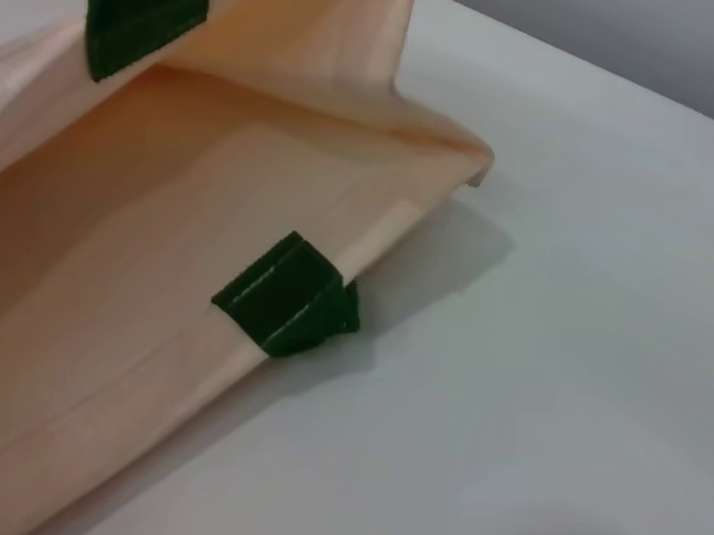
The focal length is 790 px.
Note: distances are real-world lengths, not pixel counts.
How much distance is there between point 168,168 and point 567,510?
243mm

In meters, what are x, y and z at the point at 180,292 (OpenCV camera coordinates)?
(-0.076, 0.011, 0.346)

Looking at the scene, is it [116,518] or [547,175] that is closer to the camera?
[116,518]

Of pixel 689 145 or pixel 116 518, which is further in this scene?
pixel 689 145

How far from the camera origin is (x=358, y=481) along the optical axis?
30.0 centimetres

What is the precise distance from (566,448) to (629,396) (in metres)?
0.036

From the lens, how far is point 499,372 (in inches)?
12.89

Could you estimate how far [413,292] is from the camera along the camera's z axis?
36.0 cm

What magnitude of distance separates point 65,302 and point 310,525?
5.76 inches

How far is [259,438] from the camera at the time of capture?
12.46 inches

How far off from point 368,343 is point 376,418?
3.7 centimetres

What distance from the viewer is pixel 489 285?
35.9 cm

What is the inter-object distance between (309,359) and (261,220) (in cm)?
7.2

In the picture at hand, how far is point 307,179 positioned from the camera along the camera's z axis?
383mm

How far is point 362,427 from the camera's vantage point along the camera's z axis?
1.035 feet

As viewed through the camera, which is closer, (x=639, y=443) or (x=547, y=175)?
(x=639, y=443)

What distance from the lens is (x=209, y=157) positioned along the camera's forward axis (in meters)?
0.399

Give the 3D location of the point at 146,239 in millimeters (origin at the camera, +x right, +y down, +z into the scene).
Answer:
(-96, -13, 368)

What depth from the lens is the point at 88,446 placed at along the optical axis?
303mm

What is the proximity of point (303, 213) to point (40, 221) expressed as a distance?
0.125 meters

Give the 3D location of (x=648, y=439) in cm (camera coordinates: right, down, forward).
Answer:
(11.1, 6.6, 30.3)
